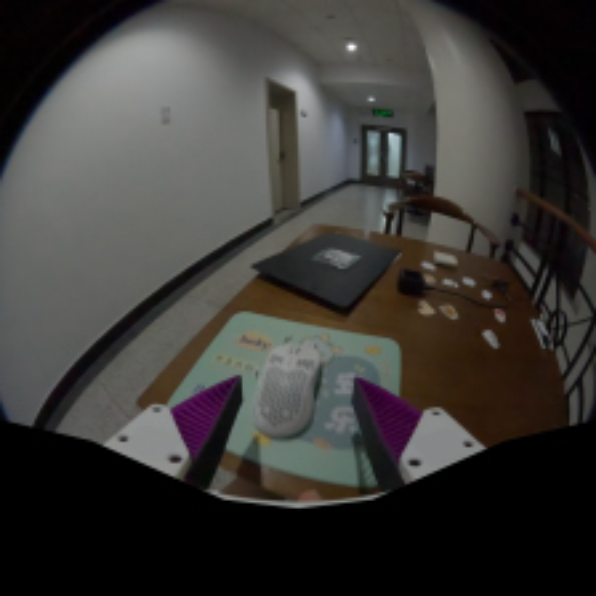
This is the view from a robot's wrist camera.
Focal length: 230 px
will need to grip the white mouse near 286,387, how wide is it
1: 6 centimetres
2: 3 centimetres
1: 6 centimetres
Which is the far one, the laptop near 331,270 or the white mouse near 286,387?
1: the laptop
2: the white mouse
1: the laptop
